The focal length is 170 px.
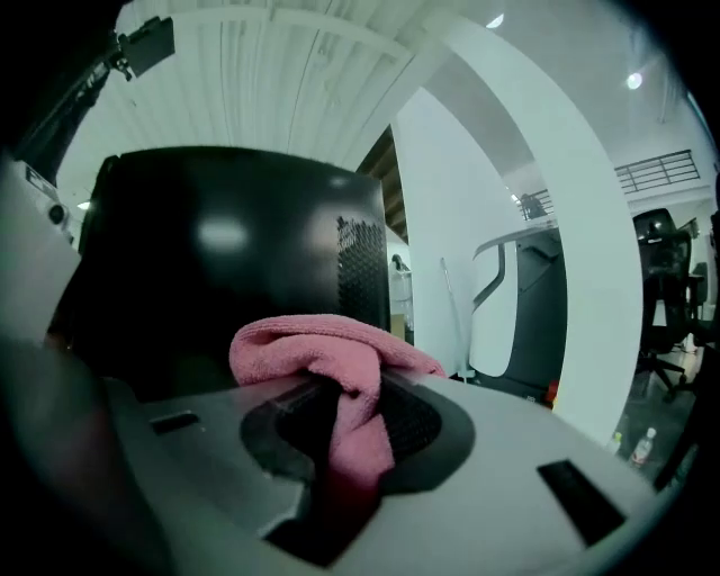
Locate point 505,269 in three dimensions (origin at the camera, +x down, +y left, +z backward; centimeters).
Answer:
(-8.7, -85.0, -79.5)

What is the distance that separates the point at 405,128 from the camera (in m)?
1.241

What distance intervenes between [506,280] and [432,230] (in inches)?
25.32

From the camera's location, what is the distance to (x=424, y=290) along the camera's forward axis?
1.142 metres

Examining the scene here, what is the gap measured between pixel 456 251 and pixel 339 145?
1.944 meters

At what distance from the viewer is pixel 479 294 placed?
3.212ft

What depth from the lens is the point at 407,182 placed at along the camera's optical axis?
119.1 cm

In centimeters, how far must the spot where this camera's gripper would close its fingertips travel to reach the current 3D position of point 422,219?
129.2

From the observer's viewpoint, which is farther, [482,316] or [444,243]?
[444,243]

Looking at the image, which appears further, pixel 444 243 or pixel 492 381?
pixel 444 243

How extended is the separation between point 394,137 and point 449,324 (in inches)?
67.50

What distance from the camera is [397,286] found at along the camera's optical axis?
2.595 metres

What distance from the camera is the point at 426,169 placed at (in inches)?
50.40

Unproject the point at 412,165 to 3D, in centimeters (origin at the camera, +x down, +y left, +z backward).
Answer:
(-97.7, -44.5, -119.6)

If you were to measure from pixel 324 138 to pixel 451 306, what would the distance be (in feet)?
7.687

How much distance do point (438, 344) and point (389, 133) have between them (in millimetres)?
2232

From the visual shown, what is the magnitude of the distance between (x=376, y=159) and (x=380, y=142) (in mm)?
229

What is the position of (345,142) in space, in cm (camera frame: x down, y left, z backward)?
(-167.1, 14.3, -164.6)

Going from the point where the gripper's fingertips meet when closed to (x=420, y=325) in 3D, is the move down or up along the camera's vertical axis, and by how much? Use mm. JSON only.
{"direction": "down", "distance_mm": 232}

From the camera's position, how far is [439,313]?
1.167 metres

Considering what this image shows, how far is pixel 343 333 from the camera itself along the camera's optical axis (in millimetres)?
97

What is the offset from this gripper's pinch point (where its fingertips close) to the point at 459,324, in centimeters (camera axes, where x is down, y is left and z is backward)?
(25.3, -78.2, -106.1)

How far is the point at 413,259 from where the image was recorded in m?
1.151
